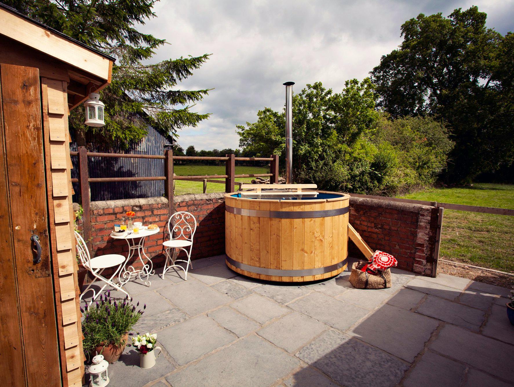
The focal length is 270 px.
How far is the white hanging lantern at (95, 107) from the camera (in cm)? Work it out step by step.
Endpoints: (94, 92), (94, 126)
Physical size ≈ 38.8 cm
Size in pixels = 126 − 92 = 34 px
Distance from the camera = focal length × physical size / size in pixels = 270 × 38.8 / 34 = 308.1 cm
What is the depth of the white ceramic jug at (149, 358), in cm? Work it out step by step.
Endpoints: (140, 359), (161, 350)
Physical size ≈ 19.8 cm
Size in pixels = √((161 − 140)² + (359 − 350)²) = 23 px
Distance from the camera = focal length × physical size / size in pixels = 270 × 19.8 / 23 = 232.4 cm
